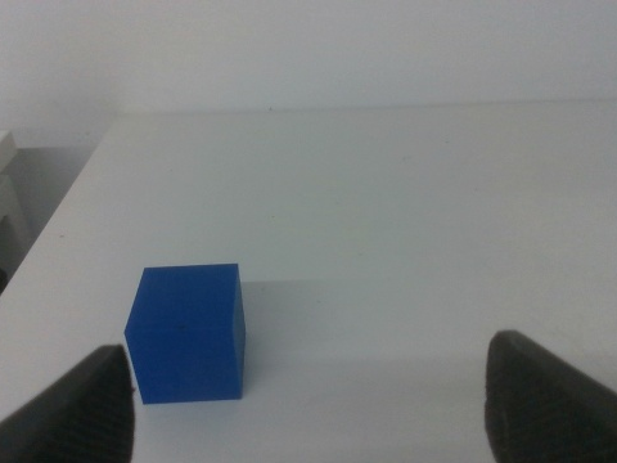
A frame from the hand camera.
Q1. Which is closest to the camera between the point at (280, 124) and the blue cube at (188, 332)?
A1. The blue cube at (188, 332)

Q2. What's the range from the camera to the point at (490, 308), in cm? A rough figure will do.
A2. 35 cm

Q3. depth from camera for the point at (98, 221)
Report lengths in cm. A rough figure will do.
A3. 45 cm

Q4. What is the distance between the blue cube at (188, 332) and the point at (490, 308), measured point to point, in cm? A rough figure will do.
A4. 18 cm

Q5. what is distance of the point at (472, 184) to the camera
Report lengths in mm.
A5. 474 mm

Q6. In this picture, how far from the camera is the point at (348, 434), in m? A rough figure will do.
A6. 0.28 m

